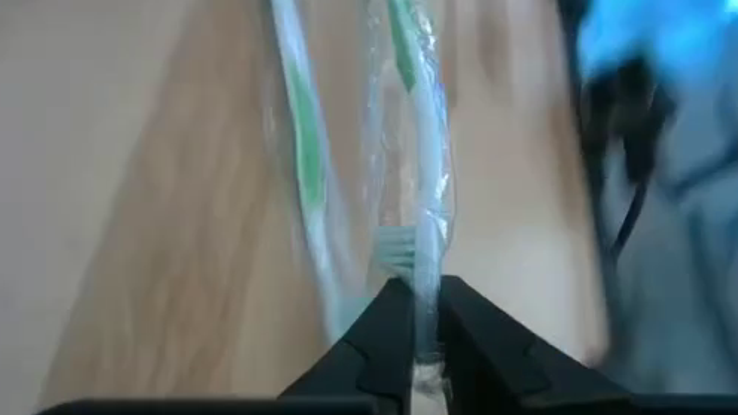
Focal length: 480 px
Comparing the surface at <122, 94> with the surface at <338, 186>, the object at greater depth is the surface at <338, 186>.
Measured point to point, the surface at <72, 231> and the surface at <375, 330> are 10.9 centimetres apart.
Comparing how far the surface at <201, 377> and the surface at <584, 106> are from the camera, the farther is the surface at <584, 106>.
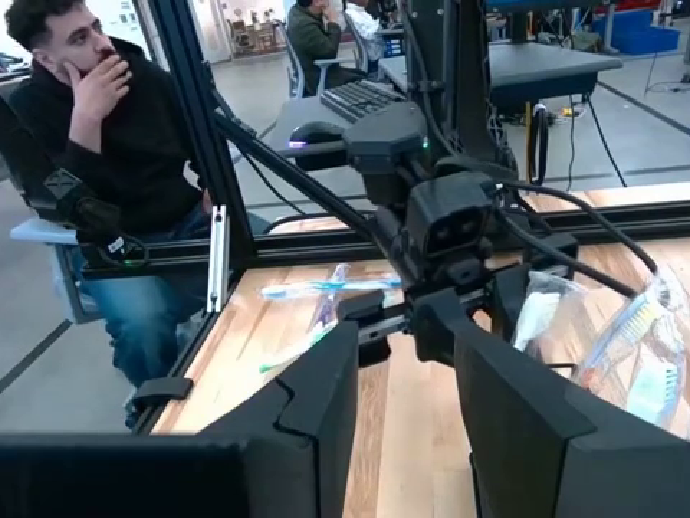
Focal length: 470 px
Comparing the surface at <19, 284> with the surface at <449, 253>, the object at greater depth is the surface at <19, 284>.
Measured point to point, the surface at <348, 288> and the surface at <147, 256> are 35.4 centimetres apart.
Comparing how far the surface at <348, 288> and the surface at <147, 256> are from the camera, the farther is the surface at <147, 256>.
